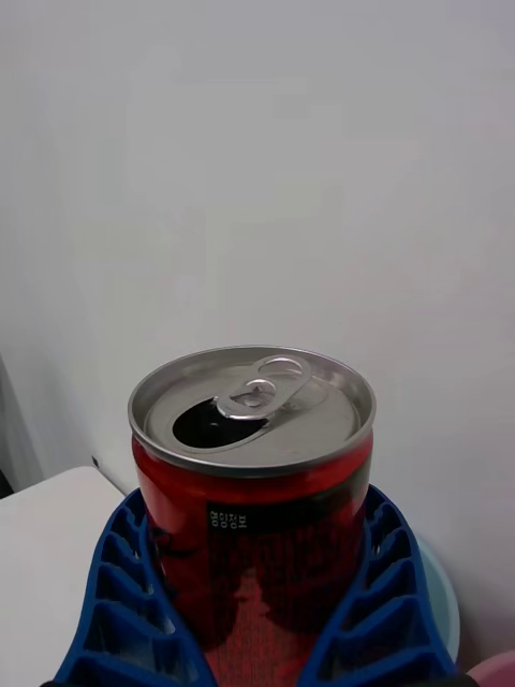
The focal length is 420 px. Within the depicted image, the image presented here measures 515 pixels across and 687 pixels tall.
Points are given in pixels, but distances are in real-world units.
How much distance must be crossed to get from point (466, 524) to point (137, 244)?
0.39 meters

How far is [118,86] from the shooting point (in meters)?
0.41

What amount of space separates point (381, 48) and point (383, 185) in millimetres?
68

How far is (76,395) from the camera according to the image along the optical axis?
770 millimetres

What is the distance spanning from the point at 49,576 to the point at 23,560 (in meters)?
0.06

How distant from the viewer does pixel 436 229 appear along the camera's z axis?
0.725 feet

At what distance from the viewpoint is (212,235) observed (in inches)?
14.14

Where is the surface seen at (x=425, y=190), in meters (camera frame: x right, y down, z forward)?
(0.090, -0.082, 0.220)

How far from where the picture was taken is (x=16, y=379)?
114.6 centimetres

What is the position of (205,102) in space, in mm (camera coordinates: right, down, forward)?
(-37, -190, 326)

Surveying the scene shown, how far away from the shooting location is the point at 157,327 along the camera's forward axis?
47.4cm

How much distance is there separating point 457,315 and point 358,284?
63 mm

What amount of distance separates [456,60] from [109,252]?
0.42 m

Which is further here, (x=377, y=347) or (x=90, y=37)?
(x=90, y=37)

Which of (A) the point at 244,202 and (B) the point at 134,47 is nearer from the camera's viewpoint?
(A) the point at 244,202

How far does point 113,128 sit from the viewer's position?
437 millimetres

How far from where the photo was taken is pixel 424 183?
0.22 meters

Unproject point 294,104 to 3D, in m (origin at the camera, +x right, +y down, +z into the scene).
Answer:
(0.026, -0.154, 0.266)

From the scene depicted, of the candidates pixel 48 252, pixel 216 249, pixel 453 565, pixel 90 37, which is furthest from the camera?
pixel 48 252

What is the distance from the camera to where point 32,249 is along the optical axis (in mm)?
743

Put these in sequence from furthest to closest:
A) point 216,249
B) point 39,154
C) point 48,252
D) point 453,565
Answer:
point 48,252 → point 39,154 → point 216,249 → point 453,565

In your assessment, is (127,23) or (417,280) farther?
(127,23)

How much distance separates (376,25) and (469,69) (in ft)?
0.19
